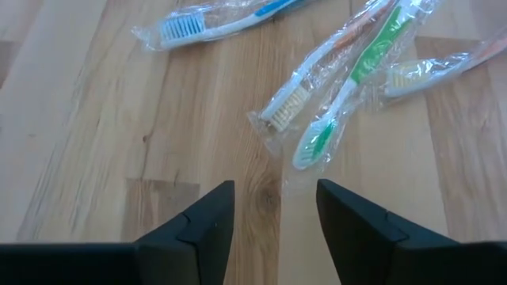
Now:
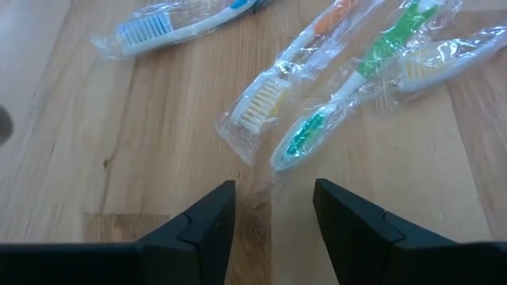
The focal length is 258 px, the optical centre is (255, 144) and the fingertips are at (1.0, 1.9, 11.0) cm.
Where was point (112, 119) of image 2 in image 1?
[150, 101]
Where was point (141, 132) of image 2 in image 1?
[175, 115]
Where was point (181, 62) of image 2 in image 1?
[209, 56]
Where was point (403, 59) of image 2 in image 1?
[390, 71]
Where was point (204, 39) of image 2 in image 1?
[230, 38]
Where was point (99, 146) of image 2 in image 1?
[138, 124]
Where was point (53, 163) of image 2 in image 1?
[98, 135]
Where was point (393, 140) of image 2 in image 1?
[378, 135]
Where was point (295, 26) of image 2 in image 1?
[308, 36]
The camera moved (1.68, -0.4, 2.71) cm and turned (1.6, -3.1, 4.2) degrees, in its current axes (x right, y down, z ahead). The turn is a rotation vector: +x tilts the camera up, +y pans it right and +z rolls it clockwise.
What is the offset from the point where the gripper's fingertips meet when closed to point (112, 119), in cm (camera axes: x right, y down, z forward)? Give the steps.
Match in image 1: (150, 101)
Lens distortion: small
Corrected for the turn = (150, 101) rotated by (-1.6, 3.1, -4.2) degrees = (164, 116)
Disparity in x = 164 - 112 = 52 px
Pixels from centre = 164 - 255 = -91 px
Depth = (focal length * move right - pixels from centre * move ahead) / disparity = (258 * 1.68 - (-91) * 2.71) / 52 = (433.44 - (-246.61)) / 52 = 680.05 / 52 = 13.1 cm
Right of the camera = (x - centre x) * depth / focal length = (112 - 255) * 13.1 / 258 = -7.3 cm
Down from the camera = (y - centre y) * depth / focal length = (119 - 144) * 13.1 / 258 = -1.3 cm
Offset = (right, down, depth) - fingertips = (-7.3, -1.3, 13.1) - (1.0, 1.9, 11.0) = (-8.3, -3.2, 2.1) cm
If I closed now, would that point be between the fingertips? no
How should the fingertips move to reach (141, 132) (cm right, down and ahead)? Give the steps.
Match in image 1: (175, 115)
Lens distortion: small
Corrected for the turn = (175, 115) rotated by (-1.6, 3.1, -4.2) degrees = (189, 128)
Disparity in x = 189 - 141 = 48 px
Pixels from centre = 189 - 255 = -66 px
Depth = (focal length * move right - pixels from centre * move ahead) / disparity = (258 * 1.68 - (-66) * 2.71) / 48 = (433.44 - (-178.86)) / 48 = 612.3 / 48 = 12.8 cm
Right of the camera = (x - centre x) * depth / focal length = (141 - 255) * 12.8 / 258 = -5.7 cm
Down from the camera = (y - centre y) * depth / focal length = (132 - 144) * 12.8 / 258 = -0.6 cm
Offset = (right, down, depth) - fingertips = (-5.7, -0.6, 12.8) - (1.0, 1.9, 11.0) = (-6.7, -2.5, 1.8) cm
If I closed now, would that point be between the fingertips? no
